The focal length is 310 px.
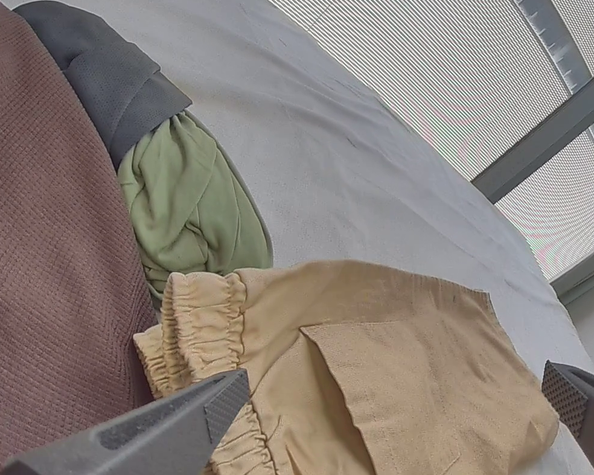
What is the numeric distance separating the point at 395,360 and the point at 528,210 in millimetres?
1538

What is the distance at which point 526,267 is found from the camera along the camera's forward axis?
89.2cm

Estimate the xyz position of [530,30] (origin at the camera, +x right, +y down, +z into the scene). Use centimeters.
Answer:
(84.8, -81.2, 81.9)

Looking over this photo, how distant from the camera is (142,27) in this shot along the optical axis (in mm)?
301

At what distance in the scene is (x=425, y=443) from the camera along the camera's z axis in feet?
0.56

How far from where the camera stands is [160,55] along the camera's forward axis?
29.4 centimetres

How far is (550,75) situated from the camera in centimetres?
92.6

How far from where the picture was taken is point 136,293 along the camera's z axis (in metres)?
0.15

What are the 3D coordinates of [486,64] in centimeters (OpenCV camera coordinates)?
(70.0, -68.1, 95.2)

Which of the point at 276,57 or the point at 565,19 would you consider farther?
the point at 565,19

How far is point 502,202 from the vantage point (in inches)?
49.92

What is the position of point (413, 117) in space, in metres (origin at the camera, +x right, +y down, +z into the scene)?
(0.457, -0.491, 1.154)

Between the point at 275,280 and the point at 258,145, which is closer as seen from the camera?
the point at 275,280

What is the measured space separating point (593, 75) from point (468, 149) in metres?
0.72

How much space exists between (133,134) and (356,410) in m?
0.20

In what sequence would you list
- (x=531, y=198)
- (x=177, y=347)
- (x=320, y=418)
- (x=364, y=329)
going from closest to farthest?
(x=177, y=347), (x=320, y=418), (x=364, y=329), (x=531, y=198)

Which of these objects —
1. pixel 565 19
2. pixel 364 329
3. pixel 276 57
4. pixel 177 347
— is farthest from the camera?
pixel 565 19

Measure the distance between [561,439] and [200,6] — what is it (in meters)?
0.90

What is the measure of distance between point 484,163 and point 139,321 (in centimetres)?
153.1

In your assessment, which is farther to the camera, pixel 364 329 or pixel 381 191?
pixel 381 191

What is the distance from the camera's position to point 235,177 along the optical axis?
243 millimetres

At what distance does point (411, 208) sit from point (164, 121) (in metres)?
0.41

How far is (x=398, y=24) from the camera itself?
90.5 cm
